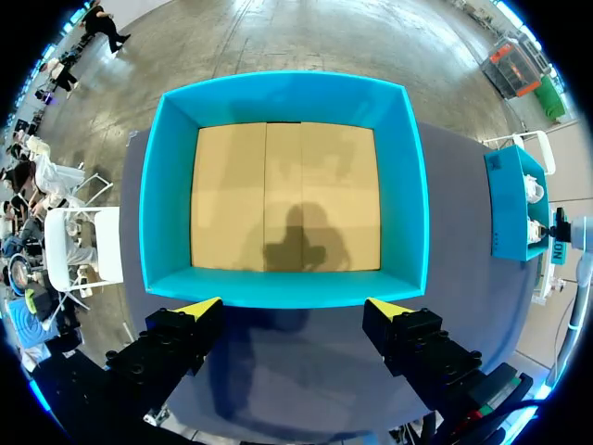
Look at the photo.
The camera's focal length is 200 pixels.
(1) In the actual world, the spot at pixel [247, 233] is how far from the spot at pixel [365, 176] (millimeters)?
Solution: roughly 238 millimeters
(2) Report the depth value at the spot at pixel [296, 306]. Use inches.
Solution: roughly 8.0 inches
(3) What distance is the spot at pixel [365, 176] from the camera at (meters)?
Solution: roughly 0.340 meters
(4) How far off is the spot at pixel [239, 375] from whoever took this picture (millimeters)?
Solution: roughly 342 millimeters
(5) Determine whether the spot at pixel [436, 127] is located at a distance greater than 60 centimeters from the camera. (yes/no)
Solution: no
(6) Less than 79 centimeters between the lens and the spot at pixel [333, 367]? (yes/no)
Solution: yes
